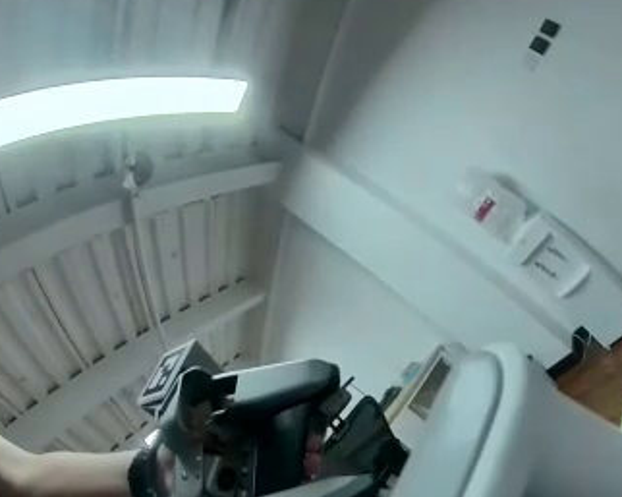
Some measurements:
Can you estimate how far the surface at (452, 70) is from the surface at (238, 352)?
It comes to 4.47 meters.
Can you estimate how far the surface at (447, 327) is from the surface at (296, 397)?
It comes to 2.01 meters.
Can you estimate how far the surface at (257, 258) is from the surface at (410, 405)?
It comes to 2.40 meters.
